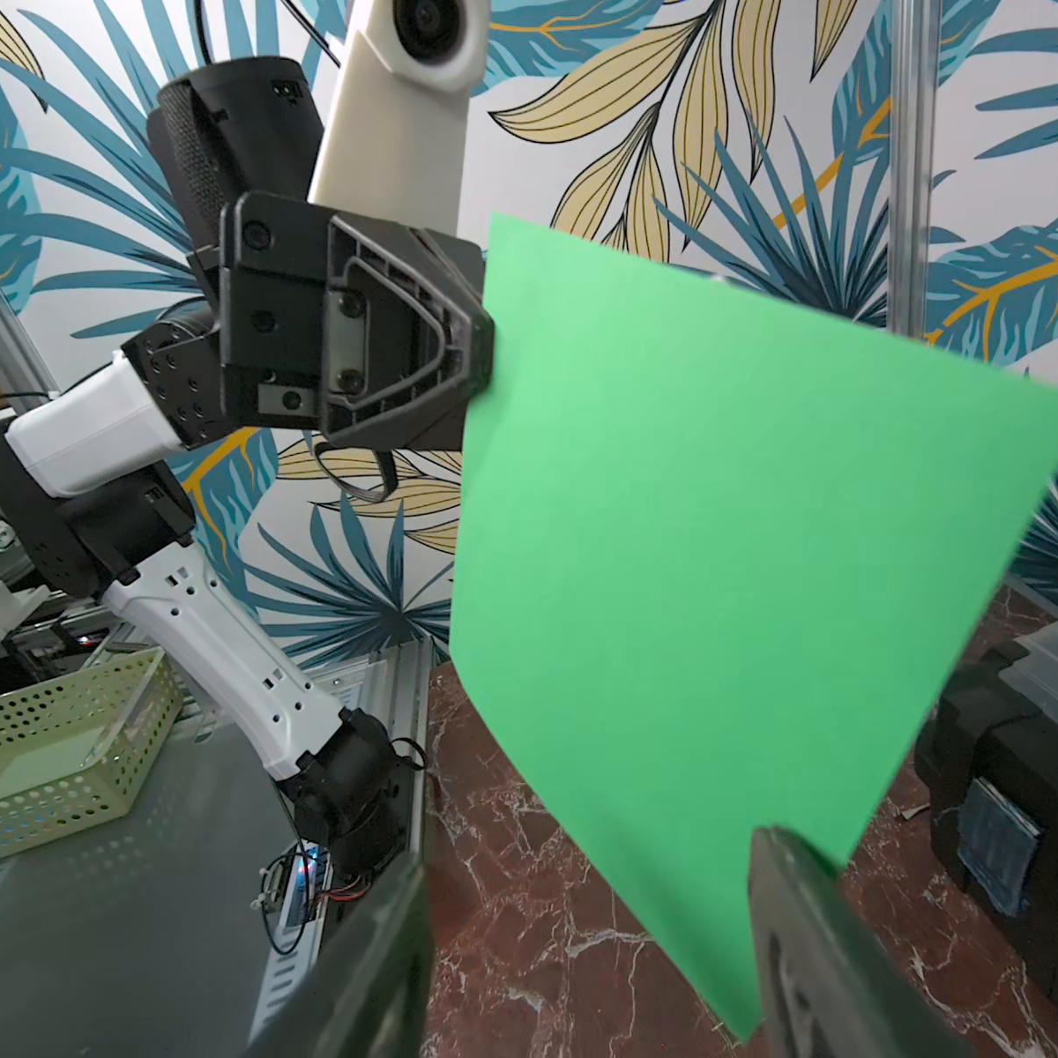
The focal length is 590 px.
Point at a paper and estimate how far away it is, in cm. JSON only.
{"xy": [755, 487], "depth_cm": 8.8}
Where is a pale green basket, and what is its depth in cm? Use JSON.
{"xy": [14, 740], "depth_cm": 81.0}
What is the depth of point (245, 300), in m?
0.18
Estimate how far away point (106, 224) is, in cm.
58.9
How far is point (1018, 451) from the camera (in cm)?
6.3
